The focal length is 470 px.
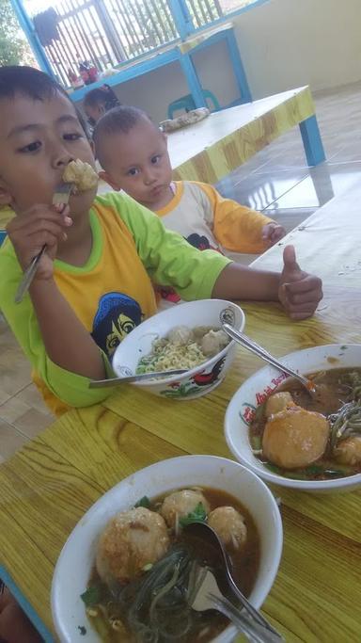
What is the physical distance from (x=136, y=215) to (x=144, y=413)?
686mm

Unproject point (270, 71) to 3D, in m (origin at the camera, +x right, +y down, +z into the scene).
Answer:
(1.10, -3.06, 5.76)

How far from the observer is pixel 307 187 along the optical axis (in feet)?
11.1

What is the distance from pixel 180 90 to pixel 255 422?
6747mm

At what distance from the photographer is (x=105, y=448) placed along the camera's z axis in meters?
0.77

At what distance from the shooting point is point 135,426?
0.79 metres

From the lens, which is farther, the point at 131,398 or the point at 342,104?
the point at 342,104

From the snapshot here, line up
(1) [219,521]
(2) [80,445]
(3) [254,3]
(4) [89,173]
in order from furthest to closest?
(3) [254,3] > (4) [89,173] > (2) [80,445] > (1) [219,521]

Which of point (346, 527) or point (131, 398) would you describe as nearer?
point (346, 527)

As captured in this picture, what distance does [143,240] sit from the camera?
4.26ft

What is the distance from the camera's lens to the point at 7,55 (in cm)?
628

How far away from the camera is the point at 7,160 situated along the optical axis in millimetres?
987

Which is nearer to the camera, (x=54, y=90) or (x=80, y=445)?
(x=80, y=445)

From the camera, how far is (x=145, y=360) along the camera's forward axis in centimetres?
90

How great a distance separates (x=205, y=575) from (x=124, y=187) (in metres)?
1.58

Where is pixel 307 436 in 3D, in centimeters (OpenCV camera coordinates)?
(15, 14, 56)

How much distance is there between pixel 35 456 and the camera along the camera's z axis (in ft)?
2.68

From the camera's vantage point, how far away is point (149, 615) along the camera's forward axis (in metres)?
0.47

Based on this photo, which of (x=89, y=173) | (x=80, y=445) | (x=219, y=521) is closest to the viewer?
(x=219, y=521)

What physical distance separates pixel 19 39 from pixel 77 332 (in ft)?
23.0

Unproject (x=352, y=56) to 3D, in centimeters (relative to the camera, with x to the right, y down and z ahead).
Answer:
(185, -286, 509)

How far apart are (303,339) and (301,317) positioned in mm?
66

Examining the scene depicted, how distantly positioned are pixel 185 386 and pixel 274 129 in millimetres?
2419
